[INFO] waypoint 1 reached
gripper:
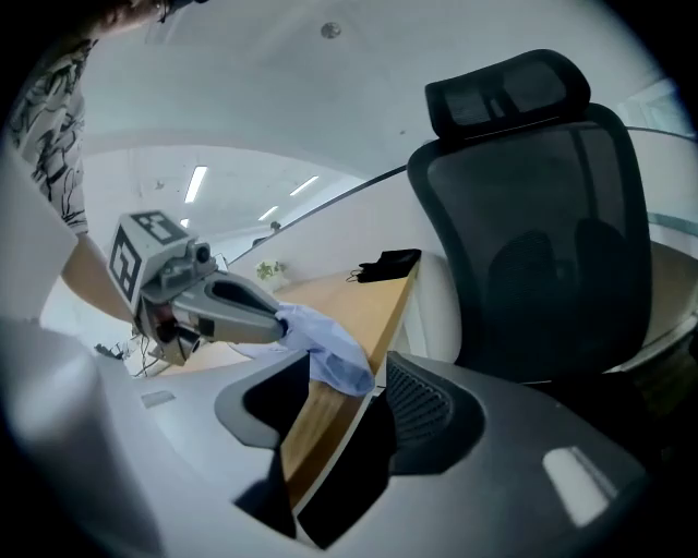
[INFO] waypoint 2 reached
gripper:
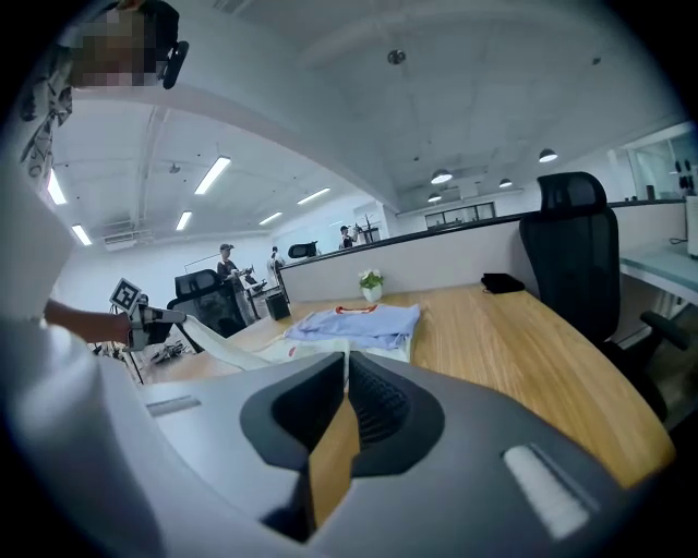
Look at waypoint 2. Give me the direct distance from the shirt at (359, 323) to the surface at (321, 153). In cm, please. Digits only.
193.0

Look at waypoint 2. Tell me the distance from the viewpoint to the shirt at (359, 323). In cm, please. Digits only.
52.7

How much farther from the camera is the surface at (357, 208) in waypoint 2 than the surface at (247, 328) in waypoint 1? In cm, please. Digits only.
517.1

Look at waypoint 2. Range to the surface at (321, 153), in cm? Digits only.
163.5

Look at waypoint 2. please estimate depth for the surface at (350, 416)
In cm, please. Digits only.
21.8

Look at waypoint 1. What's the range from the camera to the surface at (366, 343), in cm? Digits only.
16.6

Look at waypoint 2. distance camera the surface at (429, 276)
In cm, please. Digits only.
70.2

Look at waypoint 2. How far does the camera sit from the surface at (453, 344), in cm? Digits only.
32.1

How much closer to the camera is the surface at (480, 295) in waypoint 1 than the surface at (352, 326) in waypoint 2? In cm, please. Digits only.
26.3

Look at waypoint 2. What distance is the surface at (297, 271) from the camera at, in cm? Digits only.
100.8

